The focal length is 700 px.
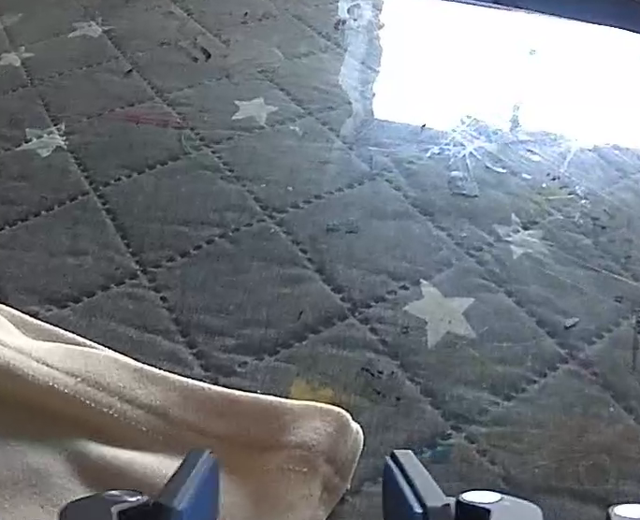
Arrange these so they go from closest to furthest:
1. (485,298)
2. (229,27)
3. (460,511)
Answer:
(460,511)
(485,298)
(229,27)

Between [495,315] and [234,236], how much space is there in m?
0.099

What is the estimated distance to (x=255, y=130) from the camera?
30.9cm

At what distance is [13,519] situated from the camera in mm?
164

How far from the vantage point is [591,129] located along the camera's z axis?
0.327 metres

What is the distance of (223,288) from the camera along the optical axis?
0.237 metres

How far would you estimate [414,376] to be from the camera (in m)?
0.213

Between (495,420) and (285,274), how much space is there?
0.089 m

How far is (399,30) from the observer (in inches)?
15.54

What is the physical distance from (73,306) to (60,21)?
254mm

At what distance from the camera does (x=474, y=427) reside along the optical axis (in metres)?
0.200

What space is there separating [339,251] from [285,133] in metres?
0.080

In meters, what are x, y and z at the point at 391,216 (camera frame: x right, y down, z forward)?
(0.028, -0.017, 0.269)

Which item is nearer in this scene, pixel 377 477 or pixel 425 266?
pixel 377 477

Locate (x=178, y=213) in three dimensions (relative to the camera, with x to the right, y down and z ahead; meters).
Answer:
(-0.055, -0.018, 0.265)

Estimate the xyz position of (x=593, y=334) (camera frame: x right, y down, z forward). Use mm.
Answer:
(96, 25, 228)

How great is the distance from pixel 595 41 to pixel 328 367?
1.032ft

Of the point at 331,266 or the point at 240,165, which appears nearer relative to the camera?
the point at 331,266

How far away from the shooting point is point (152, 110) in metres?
0.320

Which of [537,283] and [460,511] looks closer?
[460,511]

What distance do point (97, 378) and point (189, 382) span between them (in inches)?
1.11

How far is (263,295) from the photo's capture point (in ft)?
0.774

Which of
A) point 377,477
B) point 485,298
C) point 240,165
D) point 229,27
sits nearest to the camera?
point 377,477
